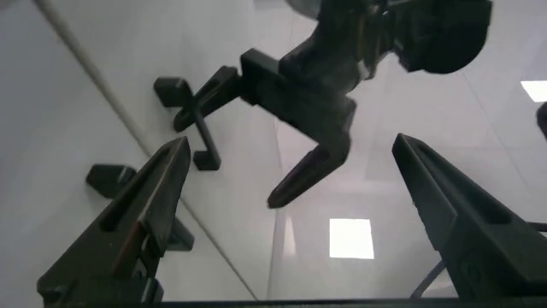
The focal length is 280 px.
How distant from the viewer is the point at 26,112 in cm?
12.1

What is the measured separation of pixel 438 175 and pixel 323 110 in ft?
0.342

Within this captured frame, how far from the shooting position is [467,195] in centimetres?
8.6

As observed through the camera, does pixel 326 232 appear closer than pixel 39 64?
No

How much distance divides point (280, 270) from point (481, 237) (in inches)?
29.34

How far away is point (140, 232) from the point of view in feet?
0.251

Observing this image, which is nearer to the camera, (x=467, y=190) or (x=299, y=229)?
(x=467, y=190)

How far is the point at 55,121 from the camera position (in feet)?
0.443

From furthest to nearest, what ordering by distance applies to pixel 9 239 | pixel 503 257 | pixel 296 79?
pixel 296 79, pixel 9 239, pixel 503 257

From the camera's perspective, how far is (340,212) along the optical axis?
0.838 m

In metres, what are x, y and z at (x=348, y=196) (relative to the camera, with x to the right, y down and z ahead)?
(0.232, 0.120, 0.869)

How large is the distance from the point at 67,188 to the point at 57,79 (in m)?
0.055

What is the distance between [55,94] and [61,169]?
0.123ft

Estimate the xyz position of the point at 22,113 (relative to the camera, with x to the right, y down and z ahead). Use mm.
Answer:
(-109, -19, 119)

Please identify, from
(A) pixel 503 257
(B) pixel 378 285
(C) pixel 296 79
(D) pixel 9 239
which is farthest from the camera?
(B) pixel 378 285

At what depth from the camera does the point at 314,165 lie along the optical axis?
0.651ft

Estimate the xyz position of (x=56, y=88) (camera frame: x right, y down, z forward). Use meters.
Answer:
(-0.107, -0.034, 0.136)

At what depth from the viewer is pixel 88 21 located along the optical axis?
14.9 centimetres

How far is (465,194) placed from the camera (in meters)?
0.087

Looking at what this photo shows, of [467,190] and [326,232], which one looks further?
[326,232]

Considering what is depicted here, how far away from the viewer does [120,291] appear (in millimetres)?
61

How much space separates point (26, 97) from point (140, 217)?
0.095m
